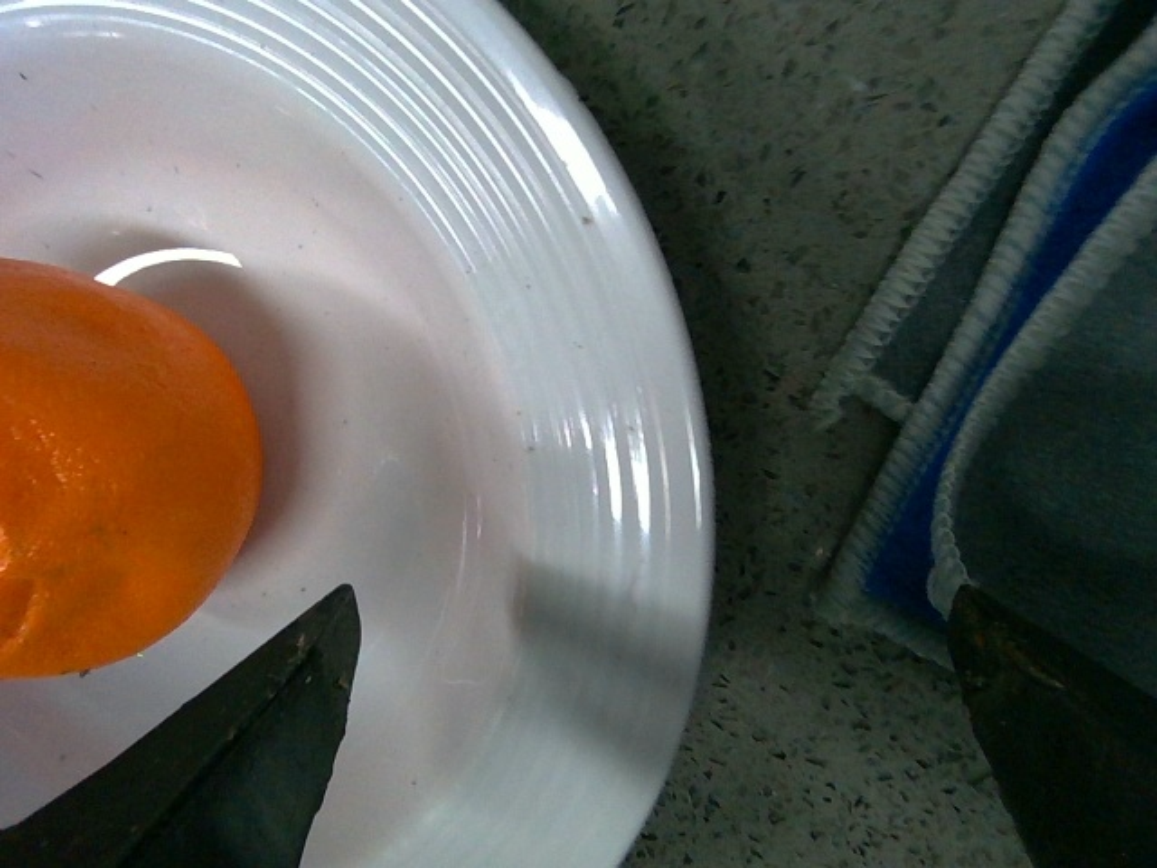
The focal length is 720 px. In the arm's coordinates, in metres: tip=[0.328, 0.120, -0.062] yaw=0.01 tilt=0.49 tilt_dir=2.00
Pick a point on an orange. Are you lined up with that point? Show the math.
Orange: pixel (131, 447)
Spot straight below the gripper: (640, 593)
Gap right in the picture ≈ -0.076 m
Gap up in the picture ≈ 0.021 m
Picture right, in the arm's axes = (cos(yaw), sin(yaw)) = (cos(0.01), sin(0.01)) = (1.000, 0.010)
Picture up, in the arm's axes = (-sin(yaw), cos(yaw)) = (-0.010, 1.000)
Move = gap right · picture right + gap up · picture up = -0.076 · (1.000, 0.010) + 0.021 · (-0.010, 1.000) = (-0.076, 0.020) m
New position = tip + move = (0.328, 0.120) + (-0.076, 0.020) = (0.252, 0.140) m
Length of the move = √((-0.076)² + 0.020²) = 0.079 m
Lined up (within 0.02 m)? 0.079 ≥ 0.02, so no
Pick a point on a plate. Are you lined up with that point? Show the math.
Plate: pixel (447, 324)
Spot straight below the gripper: (640, 593)
Gap right in the picture ≈ -0.037 m
Gap up in the picture ≈ 0.040 m
Picture right, in the arm's axes = (cos(yaw), sin(yaw)) = (cos(0.01), sin(0.01)) = (1.000, 0.010)
Picture up, in the arm's axes = (-sin(yaw), cos(yaw)) = (-0.010, 1.000)
Move = gap right · picture right + gap up · picture up = -0.037 · (1.000, 0.010) + 0.040 · (-0.010, 1.000) = (-0.037, 0.040) m
New position = tip + move = (0.328, 0.120) + (-0.037, 0.040) = (0.291, 0.160) m
Length of the move = √((-0.037)² + 0.040²) = 0.054 m
Lined up (within 0.02 m)? 0.054 ≥ 0.02, so no
